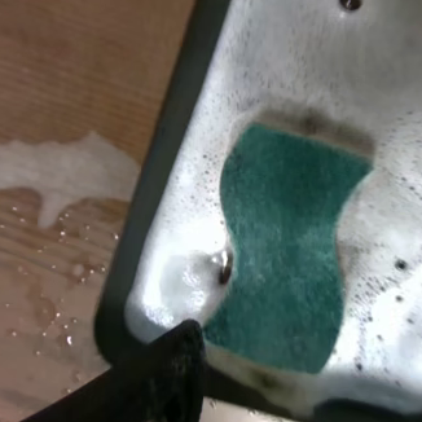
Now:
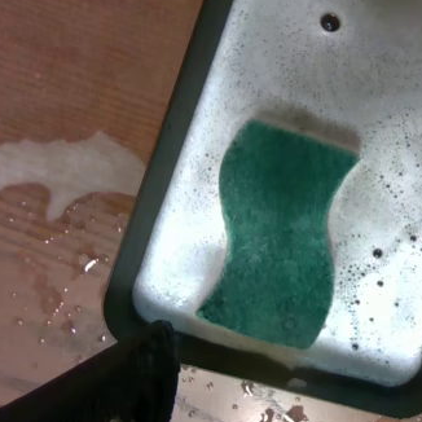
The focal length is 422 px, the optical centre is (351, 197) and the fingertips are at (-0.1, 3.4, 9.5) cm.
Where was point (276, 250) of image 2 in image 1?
[281, 268]
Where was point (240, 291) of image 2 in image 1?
[244, 312]
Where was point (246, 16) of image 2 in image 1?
[251, 0]
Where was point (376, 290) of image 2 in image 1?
[392, 306]
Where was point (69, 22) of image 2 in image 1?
[58, 11]
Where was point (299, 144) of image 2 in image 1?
[306, 150]
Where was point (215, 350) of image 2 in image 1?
[219, 375]
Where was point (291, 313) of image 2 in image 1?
[300, 335]
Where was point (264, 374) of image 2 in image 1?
[271, 403]
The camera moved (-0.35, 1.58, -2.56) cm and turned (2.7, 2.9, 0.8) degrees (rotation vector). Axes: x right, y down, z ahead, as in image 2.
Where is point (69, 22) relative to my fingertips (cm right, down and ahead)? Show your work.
Same point in image 1: (58, 11)
Lens distortion: small
Corrected for the turn = (58, 11) rotated by (-2.7, -2.9, -0.8) degrees = (29, 32)
Parallax in x = 29 − 69 = -40 px
Pixels from centre = 29 − 351 = -322 px
Depth = (focal length × move right − pixels from centre × move ahead) ÷ parallax = (422 × (-0.35) − (-322) × (-2.56)) ÷ (-40) = (-147.7 − 824.32) ÷ (-40) = -972.02 ÷ (-40) = 24.3 cm
Right of the camera ≈ -16.5 cm
Down from the camera ≈ -10.2 cm
From the fingertips = (right, down, depth) − fingertips = (-16.5, -10.2, 24.3) − (-0.1, 3.4, 9.5) = (-16.4, -13.6, 14.8) cm
Would closing now pinch that exact spot? no
